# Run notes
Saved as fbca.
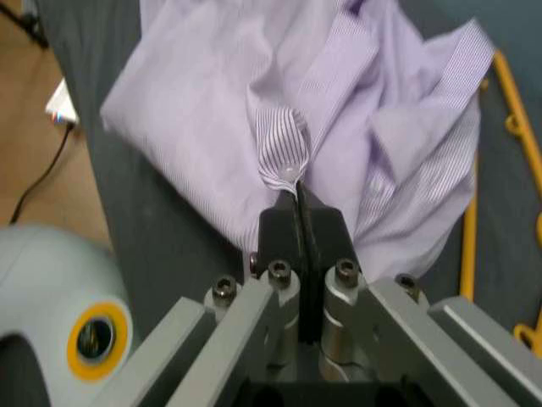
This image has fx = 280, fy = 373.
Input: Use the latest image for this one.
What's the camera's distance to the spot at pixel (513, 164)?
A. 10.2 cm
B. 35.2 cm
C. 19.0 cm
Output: B
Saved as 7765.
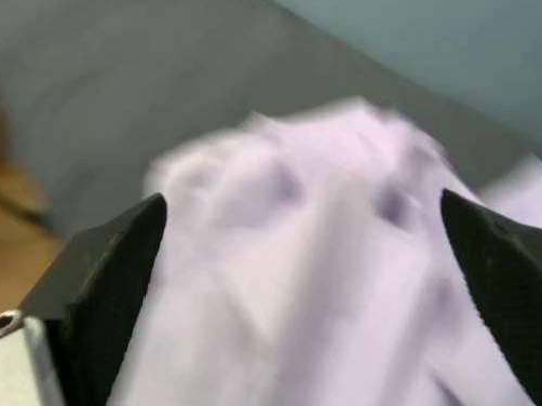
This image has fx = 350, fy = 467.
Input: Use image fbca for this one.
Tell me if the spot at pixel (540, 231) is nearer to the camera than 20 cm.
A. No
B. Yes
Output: A
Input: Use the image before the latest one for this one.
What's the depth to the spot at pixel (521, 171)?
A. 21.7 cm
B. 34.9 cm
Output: B
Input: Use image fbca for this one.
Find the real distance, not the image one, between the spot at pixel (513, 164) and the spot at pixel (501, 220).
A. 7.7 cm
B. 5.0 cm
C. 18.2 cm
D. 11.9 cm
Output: A
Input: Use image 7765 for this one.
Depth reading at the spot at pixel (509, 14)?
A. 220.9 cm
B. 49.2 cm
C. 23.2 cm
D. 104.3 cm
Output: B
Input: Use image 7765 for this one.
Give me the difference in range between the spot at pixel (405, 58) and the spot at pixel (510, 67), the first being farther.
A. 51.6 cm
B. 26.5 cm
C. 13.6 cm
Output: C
